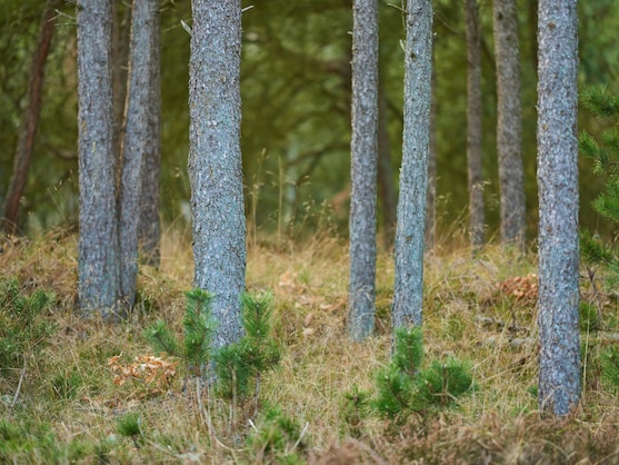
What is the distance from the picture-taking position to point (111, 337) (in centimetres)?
1548

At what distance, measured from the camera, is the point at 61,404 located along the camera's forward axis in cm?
1300

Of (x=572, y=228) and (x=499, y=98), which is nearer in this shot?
(x=572, y=228)

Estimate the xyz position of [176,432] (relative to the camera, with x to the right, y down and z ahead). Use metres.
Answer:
(-0.85, 1.27, 11.04)

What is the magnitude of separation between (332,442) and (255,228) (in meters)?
10.3

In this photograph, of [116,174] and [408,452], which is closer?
[408,452]

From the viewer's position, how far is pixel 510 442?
10.1 meters

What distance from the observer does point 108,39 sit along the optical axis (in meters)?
16.5

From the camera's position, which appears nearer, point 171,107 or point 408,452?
point 408,452

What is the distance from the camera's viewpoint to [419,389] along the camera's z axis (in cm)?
1008

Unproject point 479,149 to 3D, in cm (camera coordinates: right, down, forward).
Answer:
(224, -109, 2286)

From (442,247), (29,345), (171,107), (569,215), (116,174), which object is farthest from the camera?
(171,107)

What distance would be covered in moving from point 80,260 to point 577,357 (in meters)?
6.05

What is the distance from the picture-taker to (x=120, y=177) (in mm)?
17232

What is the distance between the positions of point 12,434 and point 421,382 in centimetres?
255

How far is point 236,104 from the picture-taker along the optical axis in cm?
1291

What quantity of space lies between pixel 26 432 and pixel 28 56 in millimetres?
13618

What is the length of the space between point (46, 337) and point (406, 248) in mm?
3106

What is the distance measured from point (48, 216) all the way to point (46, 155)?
2.23 metres

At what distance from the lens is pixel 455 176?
34325 mm

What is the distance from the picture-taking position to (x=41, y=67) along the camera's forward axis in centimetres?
2173

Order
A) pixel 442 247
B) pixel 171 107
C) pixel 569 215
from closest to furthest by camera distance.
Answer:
pixel 569 215, pixel 442 247, pixel 171 107

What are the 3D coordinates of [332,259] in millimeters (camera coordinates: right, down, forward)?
(286, 333, 21249)
